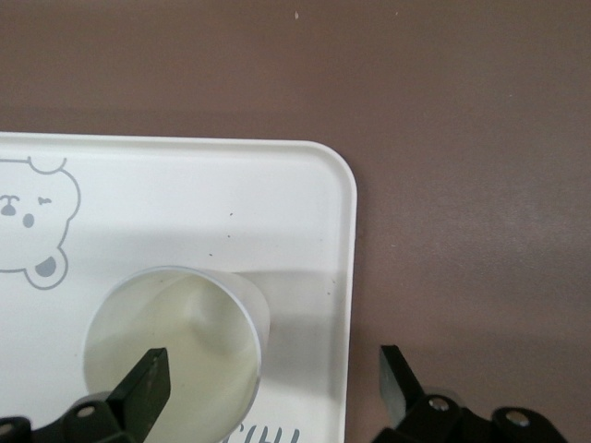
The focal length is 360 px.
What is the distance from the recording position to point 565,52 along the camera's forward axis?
0.717ft

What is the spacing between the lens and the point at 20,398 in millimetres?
238

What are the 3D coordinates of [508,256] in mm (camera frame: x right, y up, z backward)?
(128, -20, -216)

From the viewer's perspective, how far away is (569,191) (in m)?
0.215

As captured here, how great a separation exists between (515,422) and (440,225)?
14.1cm

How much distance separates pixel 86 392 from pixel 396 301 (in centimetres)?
21.1

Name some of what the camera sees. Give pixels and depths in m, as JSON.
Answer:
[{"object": "cup", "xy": [175, 342], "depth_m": 0.217}]

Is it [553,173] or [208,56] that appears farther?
[208,56]

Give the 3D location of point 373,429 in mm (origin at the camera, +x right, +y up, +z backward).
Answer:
(47, -127, -218)

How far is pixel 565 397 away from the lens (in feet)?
0.686

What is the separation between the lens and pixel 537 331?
0.696 ft

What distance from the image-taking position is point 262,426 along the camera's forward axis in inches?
8.66

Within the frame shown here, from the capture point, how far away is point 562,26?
22.0 cm

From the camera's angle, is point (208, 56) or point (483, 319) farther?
point (208, 56)

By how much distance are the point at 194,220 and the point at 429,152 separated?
0.156 meters

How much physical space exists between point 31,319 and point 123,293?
0.436ft

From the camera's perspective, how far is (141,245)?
0.770 ft
